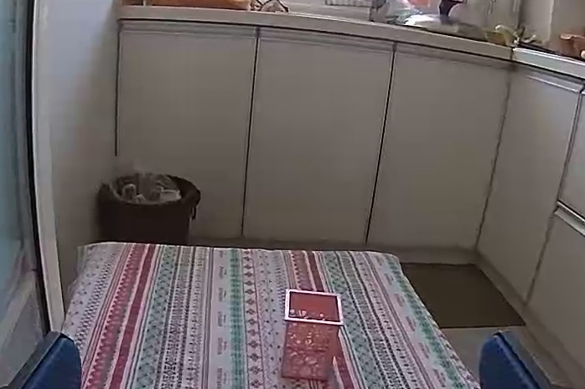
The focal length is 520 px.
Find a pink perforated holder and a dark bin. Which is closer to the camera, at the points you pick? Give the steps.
Pink perforated holder: at (313, 317), depth ≈ 69.8 cm
Dark bin: at (141, 222), depth ≈ 128.9 cm
Compare the depths: 69.8 < 128.9
Closer to the camera: pink perforated holder
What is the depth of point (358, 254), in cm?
102.9
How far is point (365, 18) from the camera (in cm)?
179.1
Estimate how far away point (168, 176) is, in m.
1.47
